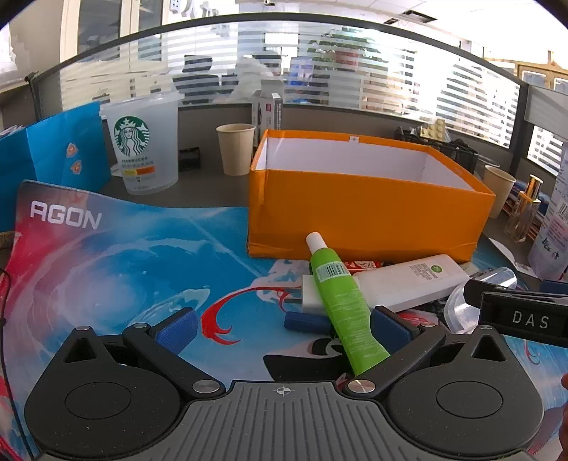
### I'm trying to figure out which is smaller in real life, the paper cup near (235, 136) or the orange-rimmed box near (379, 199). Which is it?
The paper cup

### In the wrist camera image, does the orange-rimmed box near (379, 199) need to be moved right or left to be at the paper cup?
Left

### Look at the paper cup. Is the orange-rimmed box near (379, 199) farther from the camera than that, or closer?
Closer

